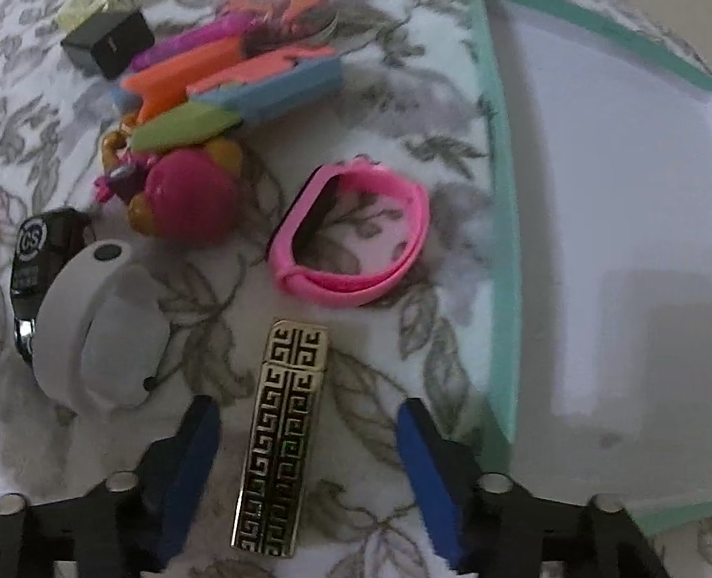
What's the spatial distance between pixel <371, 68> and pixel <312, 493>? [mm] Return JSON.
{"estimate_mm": 200}
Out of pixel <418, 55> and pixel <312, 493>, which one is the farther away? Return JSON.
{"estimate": "pixel <418, 55>"}
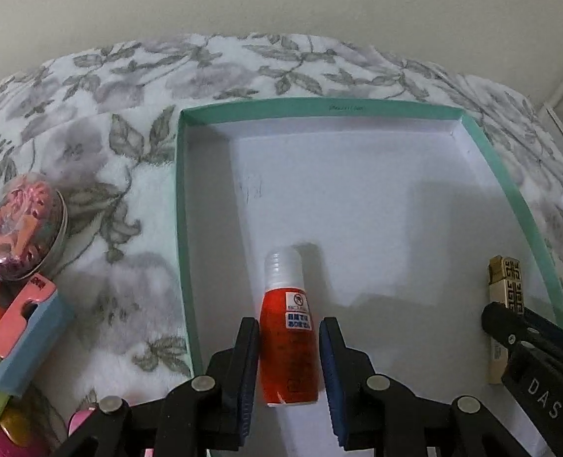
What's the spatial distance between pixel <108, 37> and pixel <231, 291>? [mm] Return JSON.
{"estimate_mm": 359}
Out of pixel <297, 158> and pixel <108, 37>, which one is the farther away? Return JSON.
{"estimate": "pixel <108, 37>"}
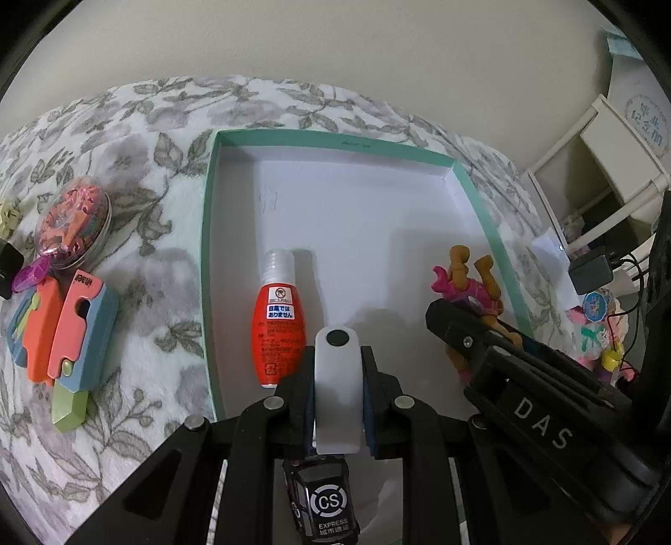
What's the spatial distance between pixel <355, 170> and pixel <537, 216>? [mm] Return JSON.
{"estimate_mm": 344}
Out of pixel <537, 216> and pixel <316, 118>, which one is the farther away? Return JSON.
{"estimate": "pixel <537, 216>"}
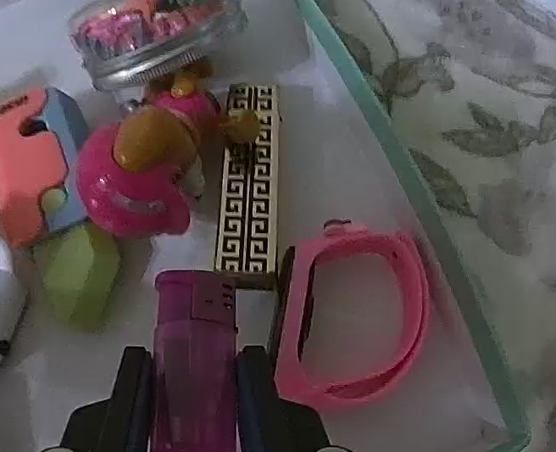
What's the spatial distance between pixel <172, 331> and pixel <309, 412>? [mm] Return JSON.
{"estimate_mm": 40}
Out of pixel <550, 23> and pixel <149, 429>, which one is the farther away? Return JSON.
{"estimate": "pixel <550, 23>"}
